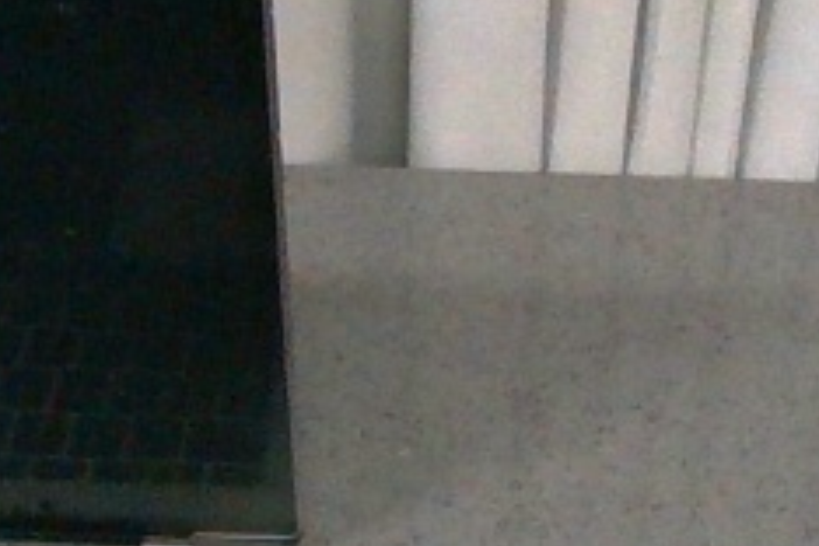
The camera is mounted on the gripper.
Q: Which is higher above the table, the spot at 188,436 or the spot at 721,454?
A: the spot at 188,436
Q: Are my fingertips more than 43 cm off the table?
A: no
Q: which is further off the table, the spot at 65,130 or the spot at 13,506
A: the spot at 65,130
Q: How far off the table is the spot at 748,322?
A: 0.0 cm
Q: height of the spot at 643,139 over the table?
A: 1.8 cm
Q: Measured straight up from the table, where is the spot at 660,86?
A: 4.7 cm
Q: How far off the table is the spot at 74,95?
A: 16.9 cm
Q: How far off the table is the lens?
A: 32.8 cm
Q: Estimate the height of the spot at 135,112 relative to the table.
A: 16.5 cm
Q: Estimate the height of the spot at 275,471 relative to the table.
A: 3.8 cm
